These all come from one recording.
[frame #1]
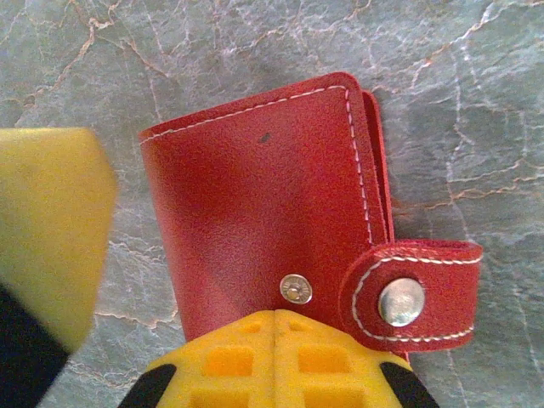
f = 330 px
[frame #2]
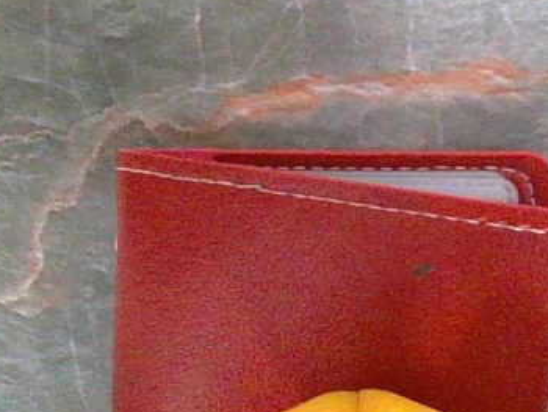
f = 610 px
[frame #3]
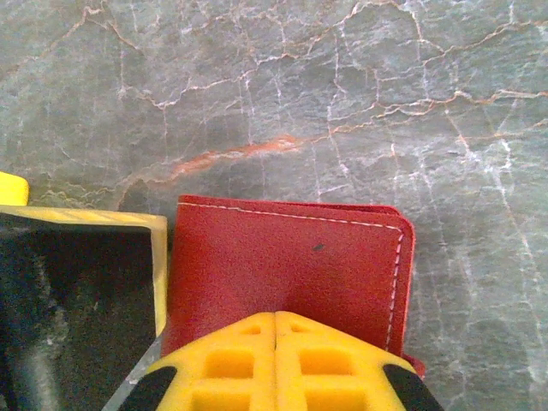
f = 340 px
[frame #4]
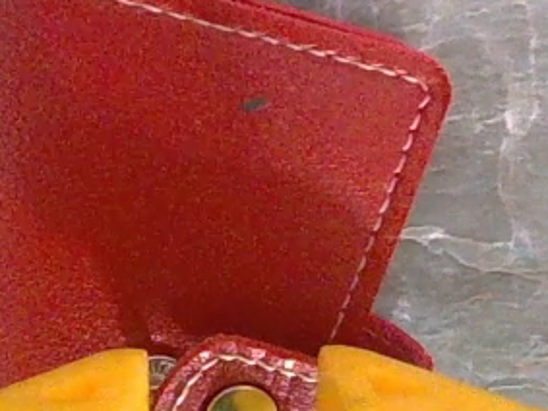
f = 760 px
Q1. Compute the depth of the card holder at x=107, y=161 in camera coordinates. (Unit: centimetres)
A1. 9.3 cm

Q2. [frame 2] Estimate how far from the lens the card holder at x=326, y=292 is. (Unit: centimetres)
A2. 9.1 cm

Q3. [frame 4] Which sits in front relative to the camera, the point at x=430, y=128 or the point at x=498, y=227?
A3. the point at x=430, y=128

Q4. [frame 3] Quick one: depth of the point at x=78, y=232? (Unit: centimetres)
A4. 7.1 cm

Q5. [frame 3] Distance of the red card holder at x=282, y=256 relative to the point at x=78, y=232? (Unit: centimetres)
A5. 4.9 cm

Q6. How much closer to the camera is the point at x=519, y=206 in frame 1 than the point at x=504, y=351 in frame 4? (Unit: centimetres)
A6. 4.9 cm

